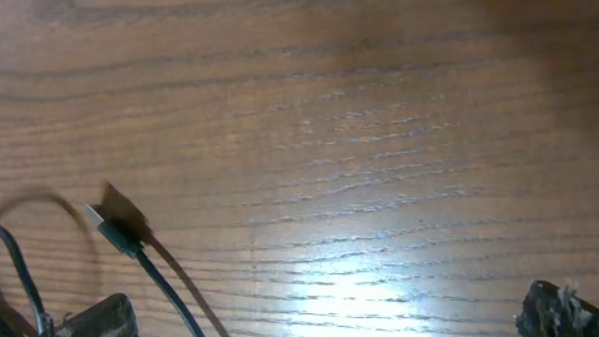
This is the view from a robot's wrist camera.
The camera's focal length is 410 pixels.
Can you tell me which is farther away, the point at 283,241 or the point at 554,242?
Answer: point at 283,241
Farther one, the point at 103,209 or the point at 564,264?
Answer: point at 103,209
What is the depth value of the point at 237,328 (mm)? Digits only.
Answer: 202
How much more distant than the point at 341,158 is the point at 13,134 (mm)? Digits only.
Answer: 66
